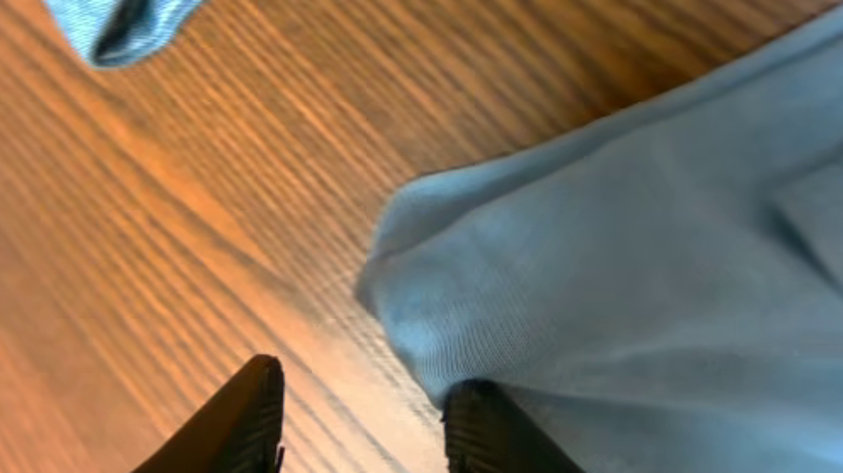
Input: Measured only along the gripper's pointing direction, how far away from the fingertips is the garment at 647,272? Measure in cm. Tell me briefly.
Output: 1.0 cm in the pointing direction.
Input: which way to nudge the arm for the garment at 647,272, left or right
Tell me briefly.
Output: Easy: right.
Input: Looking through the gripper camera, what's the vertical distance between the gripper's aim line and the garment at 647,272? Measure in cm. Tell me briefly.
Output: Approximately 1.7 cm up.
